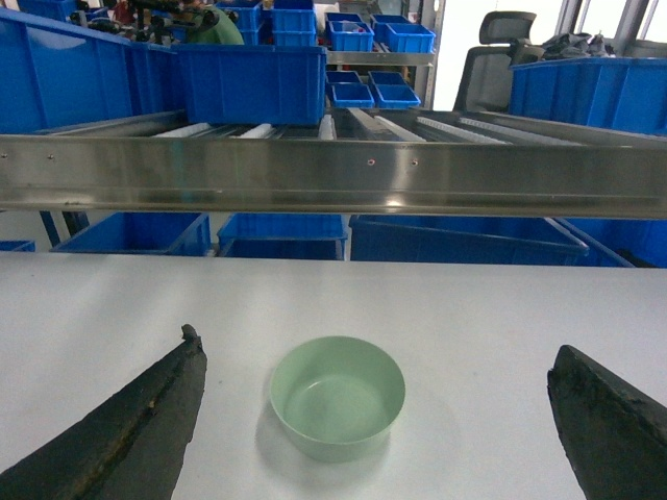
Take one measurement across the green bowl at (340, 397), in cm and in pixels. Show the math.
Real span ≈ 11.6 cm
Endpoints: (310, 341), (370, 450)
Apparent span = √((370 − 310)² + (450 − 341)²) = 124 px
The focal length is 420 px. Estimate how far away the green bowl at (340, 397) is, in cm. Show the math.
Distance from the camera = focal length × real span / apparent span = 420 × 11.6 / 124 = 39.3 cm
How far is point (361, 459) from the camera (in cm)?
35.0
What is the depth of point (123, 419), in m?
0.071
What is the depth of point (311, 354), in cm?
41.0
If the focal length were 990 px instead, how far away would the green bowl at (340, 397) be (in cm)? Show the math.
Distance from the camera = focal length × real span / apparent span = 990 × 11.6 / 124 = 92.6 cm
